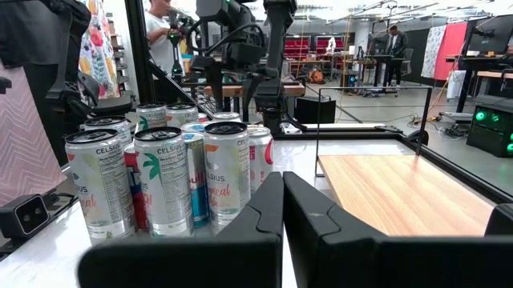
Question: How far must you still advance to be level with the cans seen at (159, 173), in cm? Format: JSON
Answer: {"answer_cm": 16.7}

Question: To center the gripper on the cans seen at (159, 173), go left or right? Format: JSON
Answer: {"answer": "left"}

